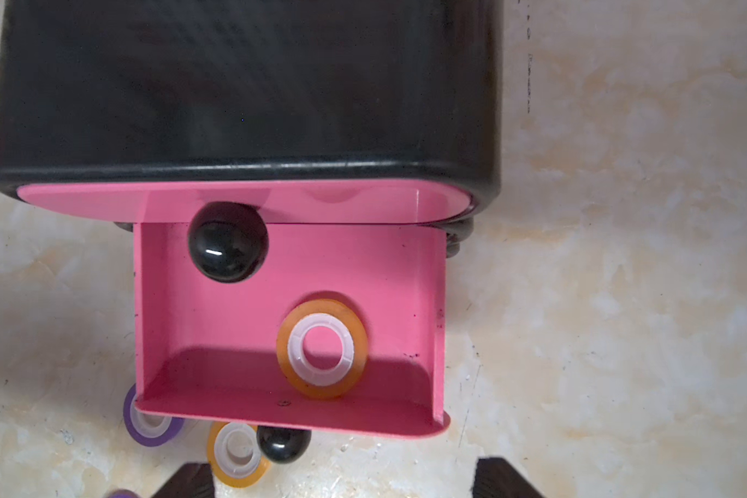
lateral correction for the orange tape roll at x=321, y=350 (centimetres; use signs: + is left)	1.1
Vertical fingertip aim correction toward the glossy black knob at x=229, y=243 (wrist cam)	up
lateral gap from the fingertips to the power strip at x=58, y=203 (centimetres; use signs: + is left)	not in frame
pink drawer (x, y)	x=219, y=322
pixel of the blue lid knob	no blue lid knob visible
